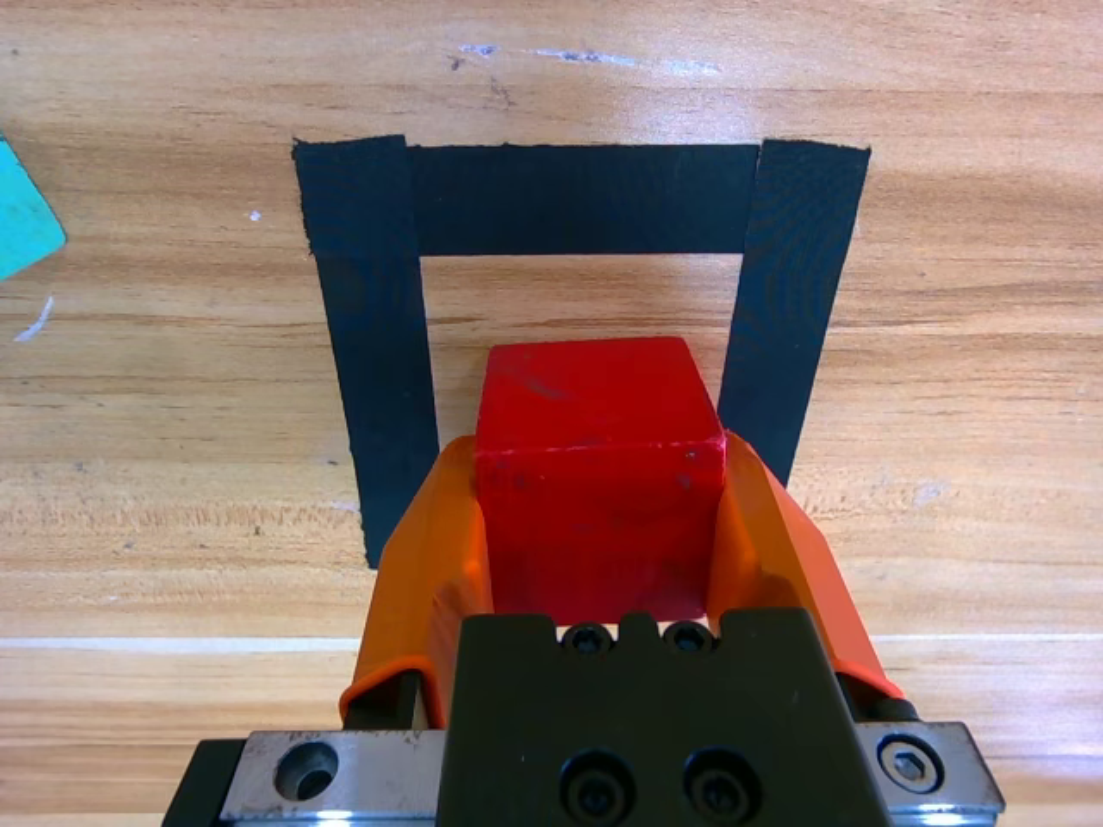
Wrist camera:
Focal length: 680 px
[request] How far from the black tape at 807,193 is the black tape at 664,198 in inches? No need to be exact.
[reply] 1 inch
